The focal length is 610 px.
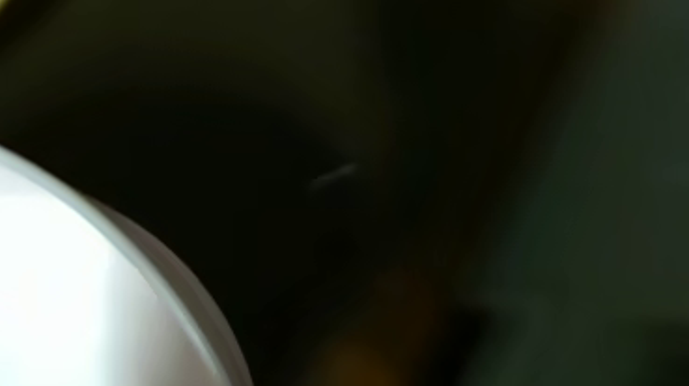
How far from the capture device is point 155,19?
164 mm

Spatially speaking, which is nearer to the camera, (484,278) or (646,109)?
(484,278)

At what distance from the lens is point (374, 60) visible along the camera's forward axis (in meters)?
0.183

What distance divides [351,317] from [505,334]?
0.048 metres

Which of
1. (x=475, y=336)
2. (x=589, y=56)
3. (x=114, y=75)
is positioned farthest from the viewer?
(x=589, y=56)

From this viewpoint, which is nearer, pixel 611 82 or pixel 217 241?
pixel 217 241

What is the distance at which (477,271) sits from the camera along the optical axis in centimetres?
18.7

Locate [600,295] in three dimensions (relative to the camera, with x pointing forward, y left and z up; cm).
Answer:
(19.9, -7.8, -3.2)

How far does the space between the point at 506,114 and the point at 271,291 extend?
0.090m

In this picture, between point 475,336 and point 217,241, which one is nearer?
point 217,241

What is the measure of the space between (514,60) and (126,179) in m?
0.122

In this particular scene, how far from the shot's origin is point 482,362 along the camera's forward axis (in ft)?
0.604

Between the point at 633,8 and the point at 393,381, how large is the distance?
14.1 centimetres

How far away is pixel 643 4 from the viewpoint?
0.214m

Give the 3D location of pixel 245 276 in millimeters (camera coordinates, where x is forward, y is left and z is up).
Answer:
(165, 28, -23)

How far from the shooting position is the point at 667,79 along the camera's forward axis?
0.214 metres

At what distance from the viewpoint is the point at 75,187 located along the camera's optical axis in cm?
15.3

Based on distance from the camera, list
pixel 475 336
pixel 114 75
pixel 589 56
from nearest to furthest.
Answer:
pixel 114 75, pixel 475 336, pixel 589 56

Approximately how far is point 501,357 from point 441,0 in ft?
0.354

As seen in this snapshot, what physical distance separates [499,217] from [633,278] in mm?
50

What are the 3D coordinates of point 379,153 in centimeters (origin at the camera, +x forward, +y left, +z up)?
(18.1, -0.9, 1.1)

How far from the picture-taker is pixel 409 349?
0.178 m

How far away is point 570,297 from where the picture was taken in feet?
0.640
